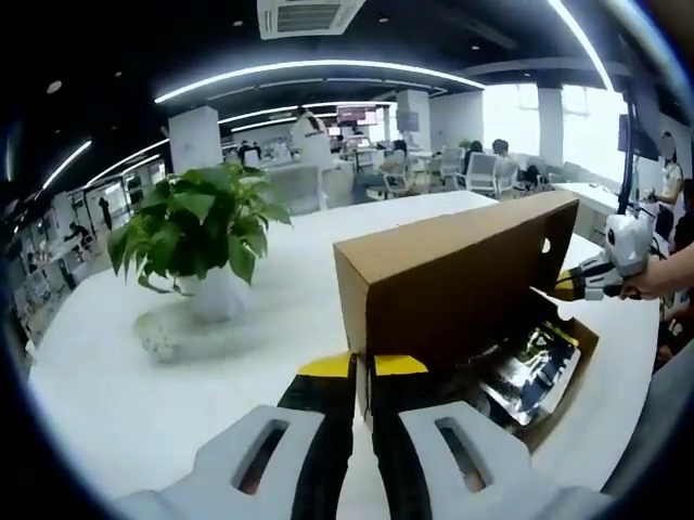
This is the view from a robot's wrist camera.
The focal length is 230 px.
I'd like the distance from the camera to point (504, 194). Answer in feet.
Answer: 11 feet
ok so point (381, 92) and point (371, 57), which one is further away from the camera in this shot
Answer: point (381, 92)
I want to know how far point (436, 64) is from the camera. Answer in feet.
Answer: 12 feet
